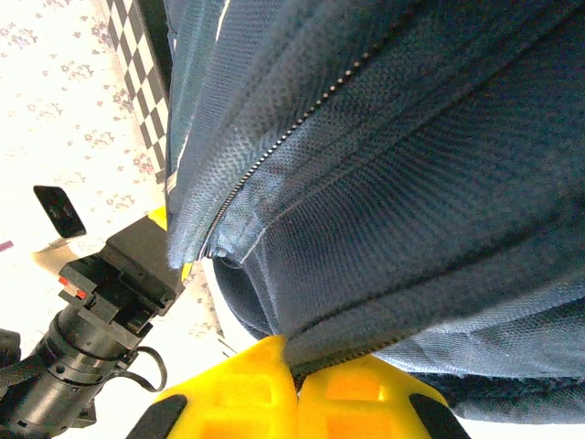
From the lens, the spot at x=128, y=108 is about 0.645 metres away.
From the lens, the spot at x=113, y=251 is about 0.246 metres away.
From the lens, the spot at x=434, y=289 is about 0.058 metres away.
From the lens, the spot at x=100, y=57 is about 0.618 metres away.
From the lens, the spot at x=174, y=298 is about 0.255 metres away.
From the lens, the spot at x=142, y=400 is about 0.657 metres away.
